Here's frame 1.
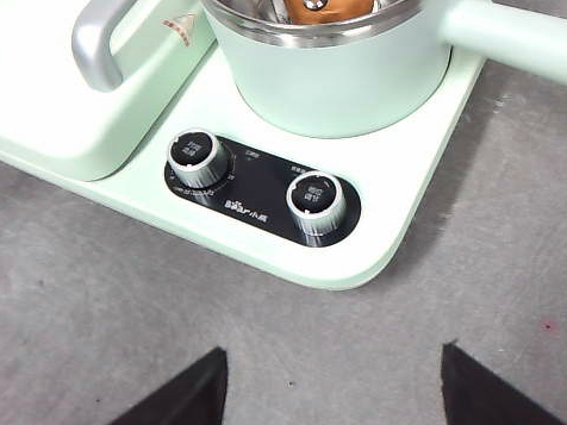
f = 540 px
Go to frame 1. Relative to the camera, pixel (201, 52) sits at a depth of 401 mm.
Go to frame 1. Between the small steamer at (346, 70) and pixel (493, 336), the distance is 183 mm.
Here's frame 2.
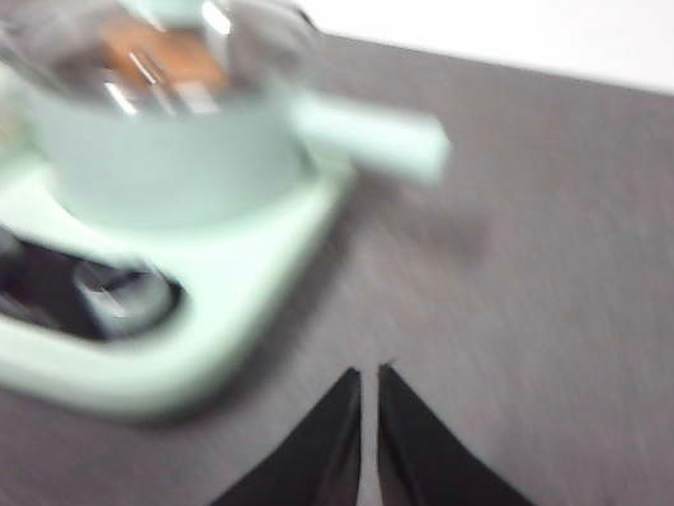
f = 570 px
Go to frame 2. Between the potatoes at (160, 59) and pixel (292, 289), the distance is 152 mm.
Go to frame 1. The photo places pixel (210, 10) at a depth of 305 mm.
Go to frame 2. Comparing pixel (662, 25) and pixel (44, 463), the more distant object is pixel (662, 25).
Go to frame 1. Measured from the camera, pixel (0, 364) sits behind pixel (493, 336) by 60 mm.
